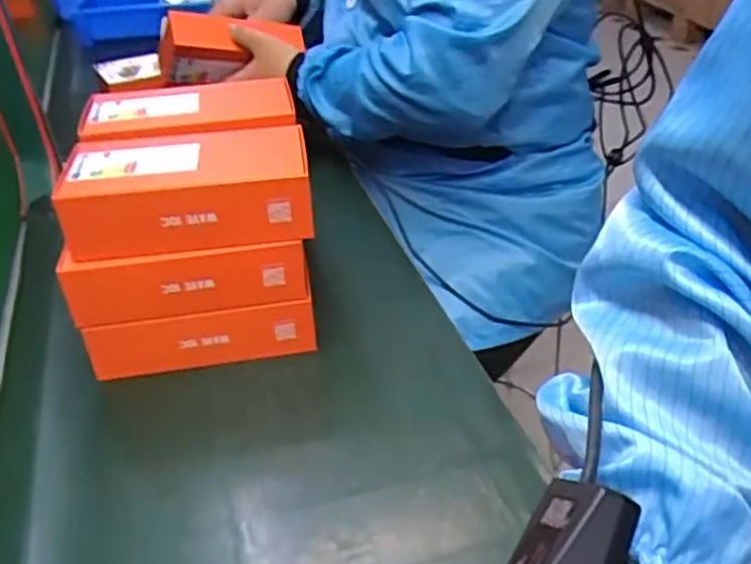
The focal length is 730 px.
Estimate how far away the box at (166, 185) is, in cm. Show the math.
Opposite edges: (54, 204), (310, 181)
Real span: about 20.6 cm
Apparent span = sqrt((310 - 54)^2 + (204 - 181)^2) = 257 px
Depth = focal length * real span / apparent span = 730 * 20.6 / 257 = 58.5 cm
